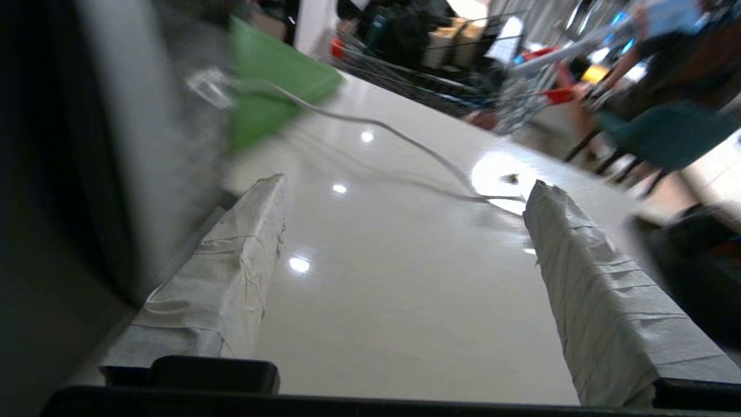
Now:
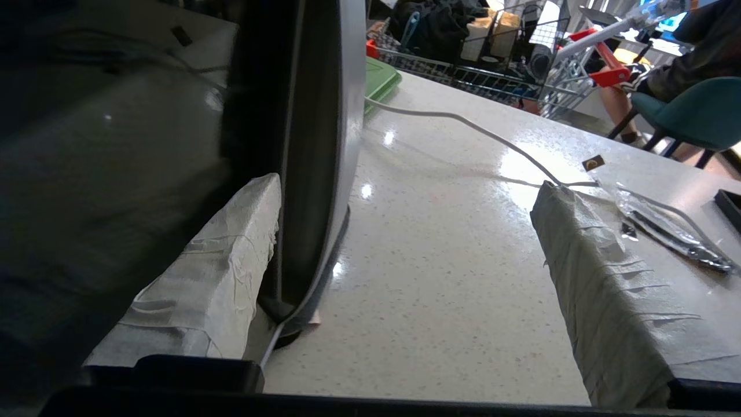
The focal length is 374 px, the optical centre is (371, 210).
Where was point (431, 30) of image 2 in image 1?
[394, 35]
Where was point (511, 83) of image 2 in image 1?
[468, 94]
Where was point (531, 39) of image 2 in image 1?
[489, 53]
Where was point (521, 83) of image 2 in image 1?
[479, 94]
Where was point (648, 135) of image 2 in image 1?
[609, 153]
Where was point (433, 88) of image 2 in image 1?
[374, 93]
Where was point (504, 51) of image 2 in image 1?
[465, 62]
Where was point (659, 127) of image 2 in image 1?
[620, 146]
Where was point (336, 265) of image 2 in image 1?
hidden
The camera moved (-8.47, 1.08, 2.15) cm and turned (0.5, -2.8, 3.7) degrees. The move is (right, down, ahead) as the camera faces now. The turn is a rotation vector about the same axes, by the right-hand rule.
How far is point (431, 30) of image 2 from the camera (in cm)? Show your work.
Same point in image 1: (394, 35)
Lens distortion: small
Without the rotation = (394, 35) rotated by (-0.5, 2.8, -3.7) degrees = (401, 37)
Parallax in x = 401 − 431 = -30 px
Pixels from centre = 401 − 371 = 30 px
Depth = (focal length × move right − pixels from centre × move ahead) / parallax = (374 × (-8.47) − 30 × 2.15) / (-30) = (-3167.78 − 64.5) / (-30) = -3232.28 / (-30) = 107.7 cm
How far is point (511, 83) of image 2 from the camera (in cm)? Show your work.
Same point in image 1: (468, 94)
Lens distortion: small
Without the rotation = (468, 94) rotated by (-0.5, 2.8, -3.7) degrees = (480, 89)
Parallax in x = 480 − 511 = -31 px
Pixels from centre = 480 − 371 = 109 px
Depth = (focal length × move right − pixels from centre × move ahead) / parallax = (374 × (-8.47) − 109 × 2.15) / (-31) = (-3167.78 − 234.35) / (-31) = -3402.13 / (-31) = 109.7 cm
